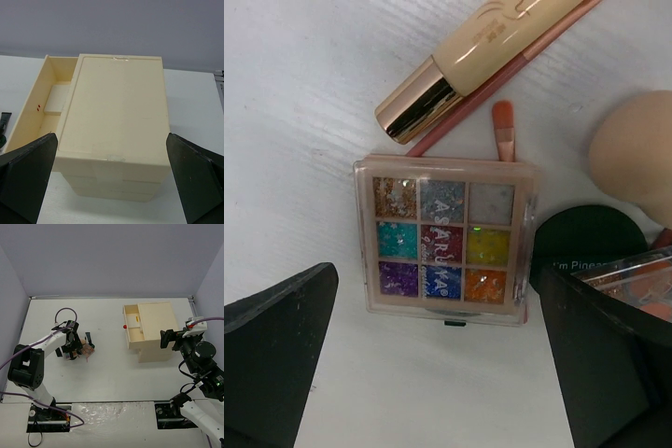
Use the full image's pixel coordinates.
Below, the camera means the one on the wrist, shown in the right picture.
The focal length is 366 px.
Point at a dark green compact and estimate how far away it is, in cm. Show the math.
Pixel: (584, 241)
Opposite edges: (533, 250), (634, 221)
Size in pixels = √((634 - 533)² + (250 - 221)²) = 105 px
Real size ≈ 4.3 cm
Distance = focal length × real size / size in pixels = 366 × 4.3 / 105 = 15.0 cm
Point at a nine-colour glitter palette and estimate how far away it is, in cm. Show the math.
Pixel: (447, 241)
Opposite edges: (360, 235), (530, 244)
Size in pixels = √((530 - 360)² + (244 - 235)²) = 170 px
Real size ≈ 7.2 cm
Distance = focal length × real size / size in pixels = 366 × 7.2 / 170 = 15.5 cm
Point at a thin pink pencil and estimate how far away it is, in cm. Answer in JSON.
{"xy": [495, 83], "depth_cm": 13.1}
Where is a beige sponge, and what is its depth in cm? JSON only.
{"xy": [665, 173], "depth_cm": 11.3}
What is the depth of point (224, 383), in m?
0.077
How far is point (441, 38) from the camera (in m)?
0.129
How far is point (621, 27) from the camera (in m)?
0.123
